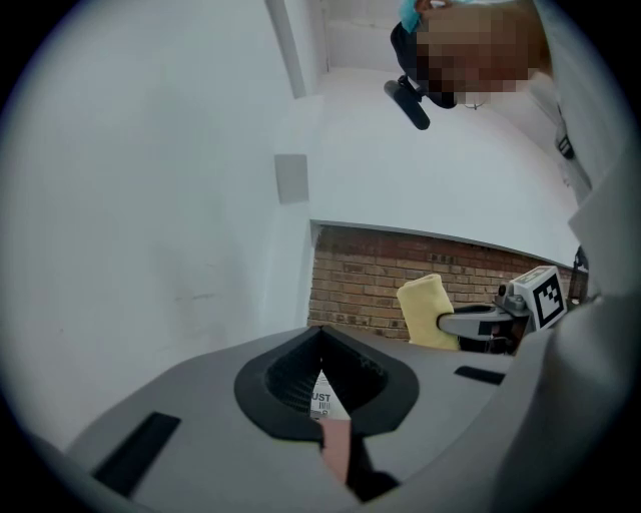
> How far is point <203, 232> from me, looking through this camera? Measure in cm.
Approx. 30.6 centimetres.
> Which sits closer to the camera, point <303, 282> or point <253, 159>, in this frame?
Point <253, 159>.
> depth of point <238, 150>
Measure in cm.
Approx. 36.6 centimetres.
> Quick one: depth of point <277, 354>? Measure in cm.
Approx. 7.1 centimetres.
> Tell me the distance from the camera to point <414, 156>. Measure in cm.
Approx. 71.4 centimetres.
> Say the depth of point <372, 295>. Measure in cm.
Approx. 81.7 centimetres.
> Calculate the distance from point <253, 159> to point <238, 150>. Measure in cm.
Approx. 8.7 centimetres.
